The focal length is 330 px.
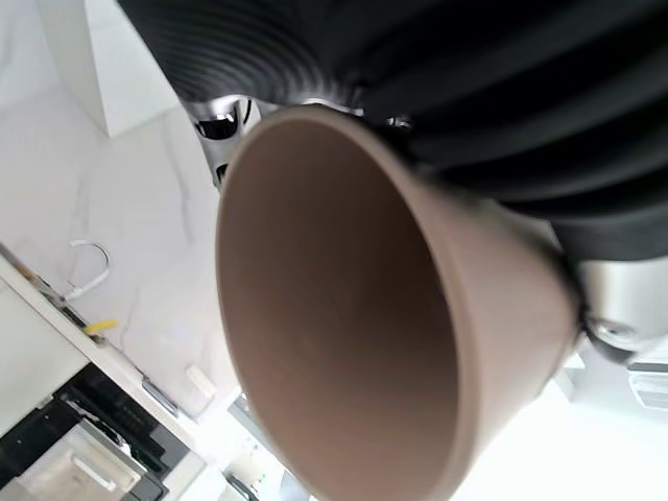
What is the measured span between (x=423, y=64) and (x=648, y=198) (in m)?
0.042

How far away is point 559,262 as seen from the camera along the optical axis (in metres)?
0.078

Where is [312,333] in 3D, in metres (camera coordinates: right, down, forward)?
(-0.011, 0.026, 0.134)

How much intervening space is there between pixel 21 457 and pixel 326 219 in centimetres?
144.6

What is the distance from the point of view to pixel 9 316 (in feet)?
3.879

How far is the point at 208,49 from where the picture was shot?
0.230ft

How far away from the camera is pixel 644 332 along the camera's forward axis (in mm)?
74

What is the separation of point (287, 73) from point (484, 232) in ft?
0.183

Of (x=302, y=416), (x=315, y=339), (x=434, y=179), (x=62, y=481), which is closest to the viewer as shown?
(x=434, y=179)

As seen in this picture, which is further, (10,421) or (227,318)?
(10,421)

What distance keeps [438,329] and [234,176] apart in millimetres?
93

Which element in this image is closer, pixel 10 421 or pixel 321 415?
pixel 321 415

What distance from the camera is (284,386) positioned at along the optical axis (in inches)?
4.71

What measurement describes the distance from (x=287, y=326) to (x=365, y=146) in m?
0.085

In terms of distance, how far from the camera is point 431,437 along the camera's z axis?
0.095m

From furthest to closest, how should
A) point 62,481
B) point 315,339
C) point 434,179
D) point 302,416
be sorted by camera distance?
point 62,481 → point 315,339 → point 302,416 → point 434,179

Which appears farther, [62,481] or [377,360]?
[62,481]

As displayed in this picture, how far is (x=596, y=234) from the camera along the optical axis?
6.4 centimetres

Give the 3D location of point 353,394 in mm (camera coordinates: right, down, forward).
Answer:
(5, 45, 117)

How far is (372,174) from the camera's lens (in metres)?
0.113

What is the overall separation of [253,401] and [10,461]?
1419 millimetres

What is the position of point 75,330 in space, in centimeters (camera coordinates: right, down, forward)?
(-100.9, 23.0, 124.9)

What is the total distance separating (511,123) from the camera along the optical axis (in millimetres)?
50
